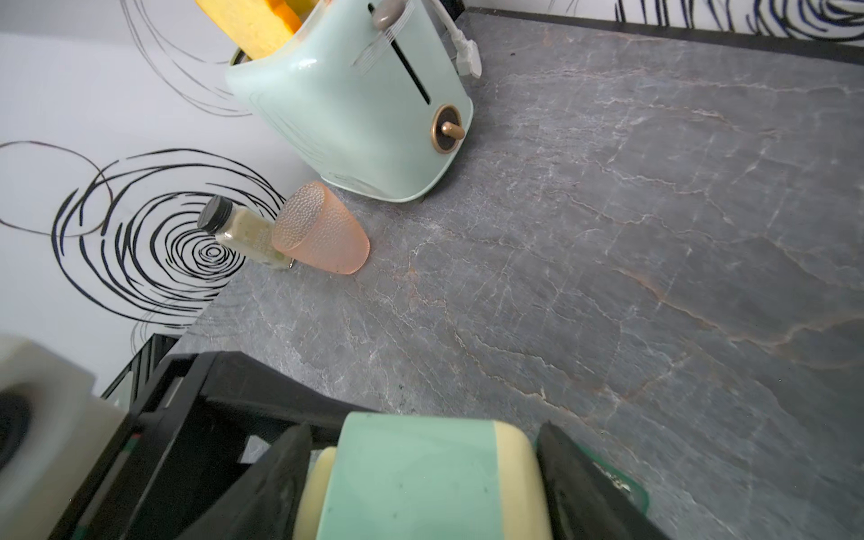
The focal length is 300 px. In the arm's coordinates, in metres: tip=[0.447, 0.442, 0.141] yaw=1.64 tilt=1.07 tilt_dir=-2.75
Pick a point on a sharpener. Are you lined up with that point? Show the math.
Sharpener: at (411, 486)
Going straight down, the gripper lands at: (425, 441)
Error right in the picture ≈ 0.001 m
Error up in the picture ≈ -0.010 m
Picture right, in the arm's axes = (cos(yaw), sin(yaw)) = (cos(1.64), sin(1.64)) = (-0.069, 0.998)
Picture up, in the arm's axes = (-sin(yaw), cos(yaw)) = (-0.998, -0.069)
Move = error right × picture right + error up × picture up = 0.001 × (-0.069, 0.998) + (-0.010) × (-0.998, -0.069) = (0.010, 0.002) m
Target = tip + move = (0.447, 0.442) + (0.010, 0.002) = (0.457, 0.444) m
Distance to move = √(0.010² + 0.002²) = 0.010 m
Lined up (within 0.02 m)? 0.010 < 0.02, so yes
